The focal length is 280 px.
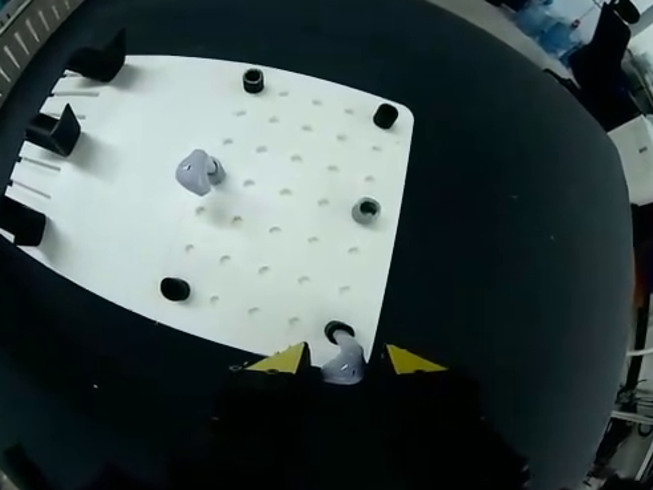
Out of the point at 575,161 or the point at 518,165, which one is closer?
the point at 518,165

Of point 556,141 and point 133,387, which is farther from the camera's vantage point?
point 556,141

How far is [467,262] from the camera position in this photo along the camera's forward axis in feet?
0.51

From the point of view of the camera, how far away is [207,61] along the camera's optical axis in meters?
0.14

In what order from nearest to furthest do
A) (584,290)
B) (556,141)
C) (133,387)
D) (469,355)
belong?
(133,387) → (469,355) → (584,290) → (556,141)

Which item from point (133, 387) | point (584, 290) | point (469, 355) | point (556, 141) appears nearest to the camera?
point (133, 387)

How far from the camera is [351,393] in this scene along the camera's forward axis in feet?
0.44

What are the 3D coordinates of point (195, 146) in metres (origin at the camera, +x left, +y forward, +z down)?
(0.073, 0.136, -0.053)

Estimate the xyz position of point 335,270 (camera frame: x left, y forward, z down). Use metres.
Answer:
(-0.004, 0.137, 0.012)

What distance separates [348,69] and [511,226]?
0.16 meters

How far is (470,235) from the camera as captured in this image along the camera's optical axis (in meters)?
0.16

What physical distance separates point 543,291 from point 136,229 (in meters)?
0.27

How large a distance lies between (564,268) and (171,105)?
0.32 meters

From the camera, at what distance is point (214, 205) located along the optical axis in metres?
0.13

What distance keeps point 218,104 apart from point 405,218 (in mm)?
129

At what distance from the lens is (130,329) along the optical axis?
123 mm

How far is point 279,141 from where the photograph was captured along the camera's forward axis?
143mm

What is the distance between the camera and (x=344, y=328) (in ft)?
0.41

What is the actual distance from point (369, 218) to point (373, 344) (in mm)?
66

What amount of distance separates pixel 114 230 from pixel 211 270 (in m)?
0.07

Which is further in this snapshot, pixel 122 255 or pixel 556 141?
pixel 556 141

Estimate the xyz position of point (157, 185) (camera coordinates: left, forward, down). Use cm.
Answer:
(9.2, 13.0, -3.2)

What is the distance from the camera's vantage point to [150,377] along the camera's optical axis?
121 mm
